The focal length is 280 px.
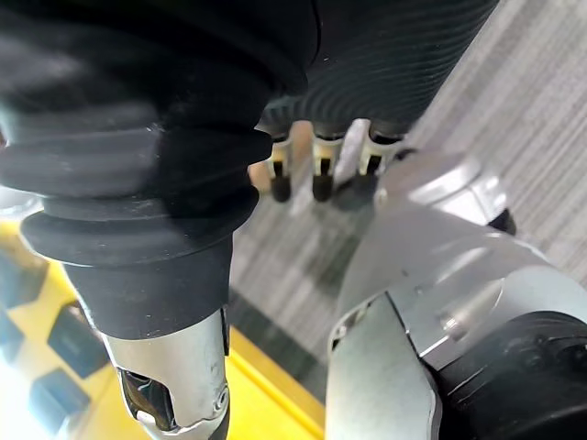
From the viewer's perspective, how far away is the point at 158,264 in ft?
0.200

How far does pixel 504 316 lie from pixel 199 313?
110 mm

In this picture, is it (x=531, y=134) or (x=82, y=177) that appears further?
(x=531, y=134)

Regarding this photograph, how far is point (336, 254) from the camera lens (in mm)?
590

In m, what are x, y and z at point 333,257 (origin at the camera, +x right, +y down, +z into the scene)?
(0.101, 0.054, 0.593)

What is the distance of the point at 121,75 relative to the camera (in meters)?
0.042

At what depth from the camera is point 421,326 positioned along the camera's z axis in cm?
11.8

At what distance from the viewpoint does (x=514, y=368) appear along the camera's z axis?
8.7cm

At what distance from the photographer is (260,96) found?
6.0cm

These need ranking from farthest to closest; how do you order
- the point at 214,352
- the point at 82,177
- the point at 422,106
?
the point at 422,106, the point at 214,352, the point at 82,177

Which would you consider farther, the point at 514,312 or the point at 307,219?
the point at 307,219

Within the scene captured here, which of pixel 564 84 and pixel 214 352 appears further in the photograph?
pixel 564 84

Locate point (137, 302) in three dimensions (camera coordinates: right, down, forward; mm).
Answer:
(-34, 16, 64)

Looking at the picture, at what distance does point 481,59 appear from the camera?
46.1 cm

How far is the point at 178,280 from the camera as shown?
0.065 meters

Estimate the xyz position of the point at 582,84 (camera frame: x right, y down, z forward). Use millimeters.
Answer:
(474, -236, 429)

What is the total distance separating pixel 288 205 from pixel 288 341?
1.051 ft

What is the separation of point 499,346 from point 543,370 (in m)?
0.015

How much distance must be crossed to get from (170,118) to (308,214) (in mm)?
546

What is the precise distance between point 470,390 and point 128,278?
108 millimetres

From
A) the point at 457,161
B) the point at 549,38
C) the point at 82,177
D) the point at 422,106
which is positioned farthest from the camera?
the point at 549,38

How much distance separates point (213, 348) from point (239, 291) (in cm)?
60.7

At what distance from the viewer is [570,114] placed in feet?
1.457
